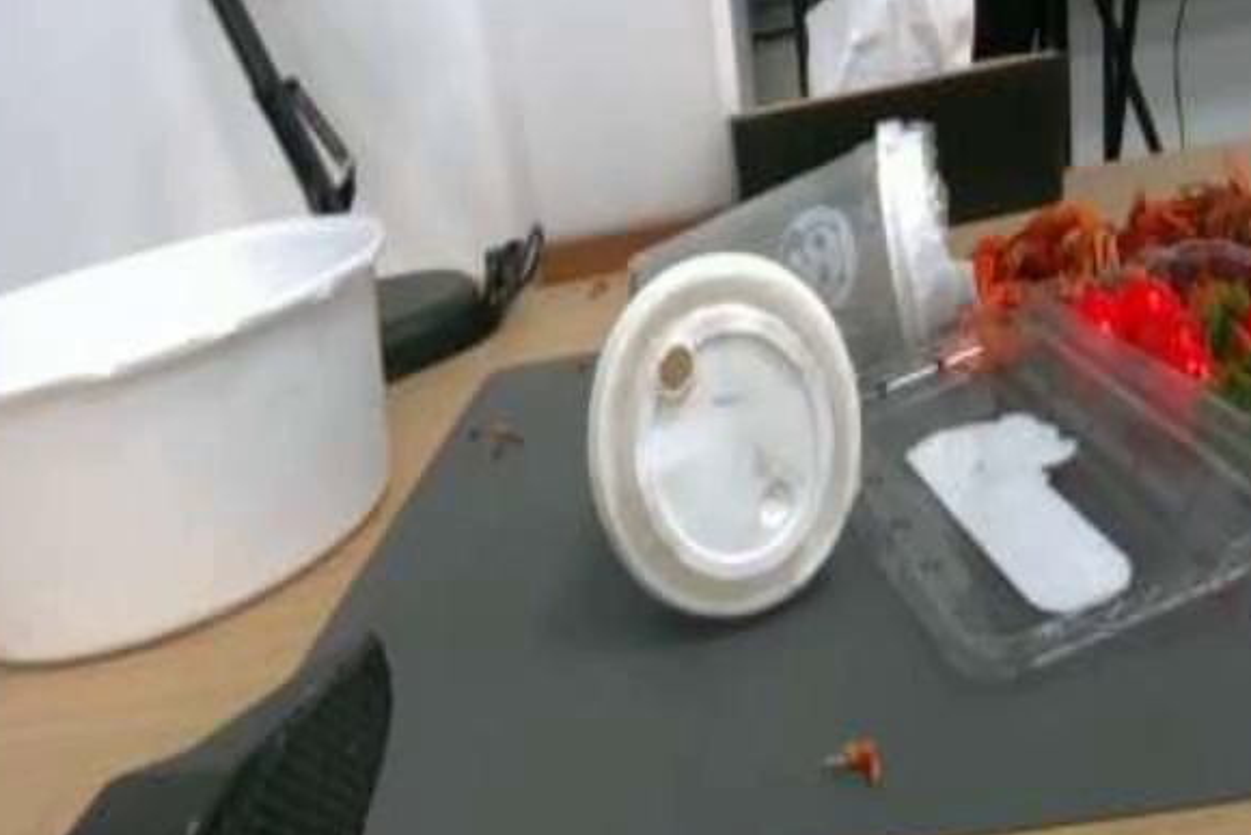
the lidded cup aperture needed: 8.9 cm
